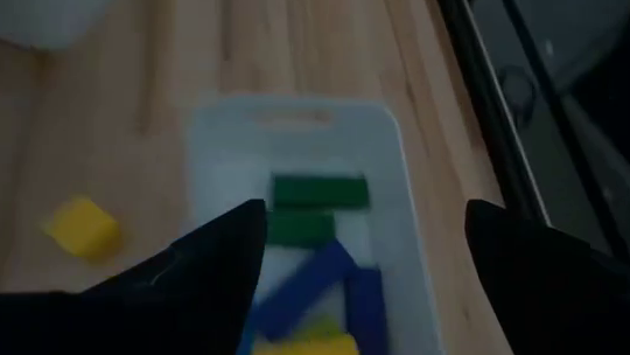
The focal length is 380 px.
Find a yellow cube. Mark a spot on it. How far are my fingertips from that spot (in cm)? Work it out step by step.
Where the fingertips would meet: pixel (369, 215), depth ≈ 10.9 cm
Yellow cube: pixel (84, 230), depth ≈ 23.8 cm
Forward = object depth - fingertip depth = 23.8 - 10.9 = 12.9 cm
Right of the fingertips ≈ -16.7 cm
Down from the fingertips ≈ 3.2 cm
Straight-line distance = √(forward² + right² + down²) = √(12.9² + (-16.7)² + 3.2²) = 21.3 cm
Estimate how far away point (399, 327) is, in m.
0.239
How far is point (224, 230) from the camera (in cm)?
8.3
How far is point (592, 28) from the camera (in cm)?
187.0
